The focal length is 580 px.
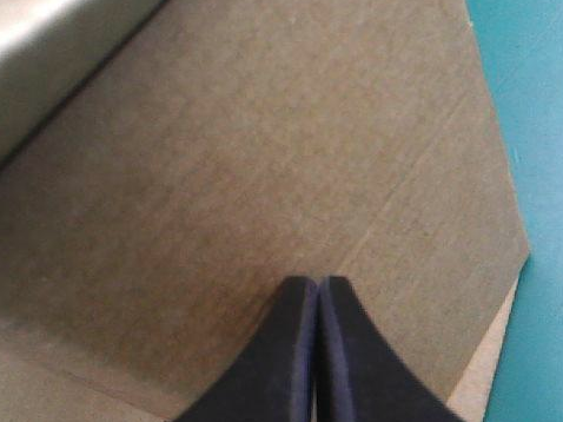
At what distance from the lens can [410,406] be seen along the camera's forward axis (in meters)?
0.076

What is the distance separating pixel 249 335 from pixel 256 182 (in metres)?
0.034

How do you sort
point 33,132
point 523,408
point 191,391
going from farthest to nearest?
point 523,408, point 191,391, point 33,132

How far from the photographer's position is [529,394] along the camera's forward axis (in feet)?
0.703

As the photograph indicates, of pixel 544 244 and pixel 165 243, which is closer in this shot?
pixel 165 243

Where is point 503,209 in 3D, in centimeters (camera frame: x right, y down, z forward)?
(7.1, -0.1, 18.3)

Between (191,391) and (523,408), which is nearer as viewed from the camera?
(191,391)

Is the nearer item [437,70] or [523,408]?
[437,70]

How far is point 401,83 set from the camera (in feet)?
0.390

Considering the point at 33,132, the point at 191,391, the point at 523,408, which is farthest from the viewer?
the point at 523,408

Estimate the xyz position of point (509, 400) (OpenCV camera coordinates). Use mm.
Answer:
(84, 69, 217)

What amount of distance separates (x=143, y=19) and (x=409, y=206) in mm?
86

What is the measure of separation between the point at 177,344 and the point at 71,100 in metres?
0.051

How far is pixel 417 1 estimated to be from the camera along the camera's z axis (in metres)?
0.111

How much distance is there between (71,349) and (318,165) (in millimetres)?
53

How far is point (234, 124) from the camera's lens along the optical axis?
95 mm

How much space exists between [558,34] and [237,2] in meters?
0.221

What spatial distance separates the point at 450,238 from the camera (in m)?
0.166

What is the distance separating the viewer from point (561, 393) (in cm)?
20.9

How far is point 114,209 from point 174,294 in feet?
0.071

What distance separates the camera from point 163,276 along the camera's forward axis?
0.099 meters

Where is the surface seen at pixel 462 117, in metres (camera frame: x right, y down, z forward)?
(0.045, -0.023, 0.141)

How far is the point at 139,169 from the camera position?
0.087 meters
